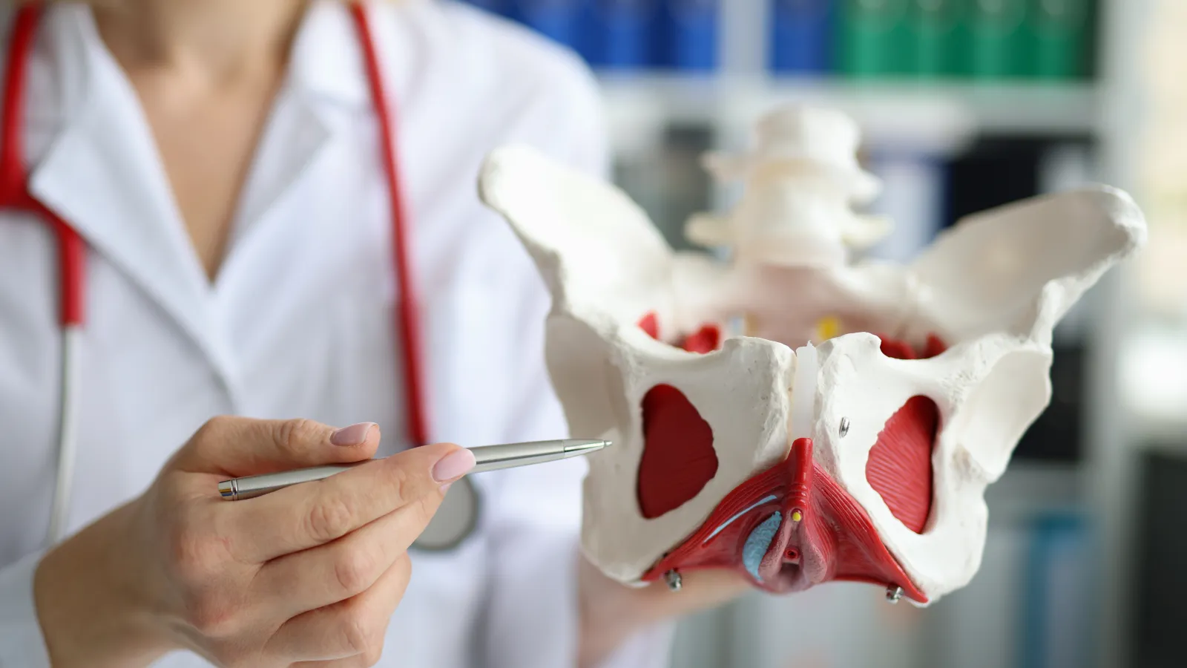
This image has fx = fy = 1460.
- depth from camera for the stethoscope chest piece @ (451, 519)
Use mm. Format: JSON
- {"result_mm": 695}
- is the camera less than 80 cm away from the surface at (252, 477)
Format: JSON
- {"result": true}
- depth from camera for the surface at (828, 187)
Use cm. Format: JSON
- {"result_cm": 56.3}
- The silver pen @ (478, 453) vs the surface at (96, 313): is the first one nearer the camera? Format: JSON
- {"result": true}
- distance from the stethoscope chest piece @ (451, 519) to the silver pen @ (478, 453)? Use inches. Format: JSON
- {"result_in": 7.3}
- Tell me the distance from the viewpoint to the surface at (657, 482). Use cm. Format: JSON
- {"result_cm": 53.7}
